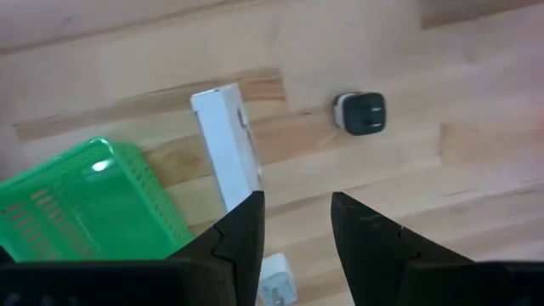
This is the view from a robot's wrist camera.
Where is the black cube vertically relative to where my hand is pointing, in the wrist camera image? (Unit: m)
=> up: 0.012
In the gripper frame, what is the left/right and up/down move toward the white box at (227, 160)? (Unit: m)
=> left: 0.034 / up: 0.005
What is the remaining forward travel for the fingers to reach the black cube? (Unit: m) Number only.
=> 0.117
